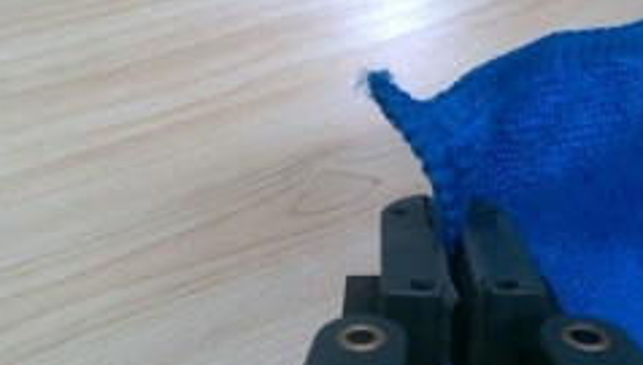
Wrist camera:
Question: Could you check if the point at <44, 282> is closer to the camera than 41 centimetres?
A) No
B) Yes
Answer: B) Yes

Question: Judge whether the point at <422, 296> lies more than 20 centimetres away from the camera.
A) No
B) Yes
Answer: A) No

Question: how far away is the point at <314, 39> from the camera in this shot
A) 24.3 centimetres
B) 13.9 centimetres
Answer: A) 24.3 centimetres

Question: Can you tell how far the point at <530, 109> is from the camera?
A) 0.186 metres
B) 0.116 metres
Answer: B) 0.116 metres

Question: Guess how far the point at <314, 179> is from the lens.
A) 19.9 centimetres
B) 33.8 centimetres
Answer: A) 19.9 centimetres

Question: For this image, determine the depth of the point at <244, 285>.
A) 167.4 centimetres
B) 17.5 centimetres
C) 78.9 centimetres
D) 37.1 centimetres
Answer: B) 17.5 centimetres

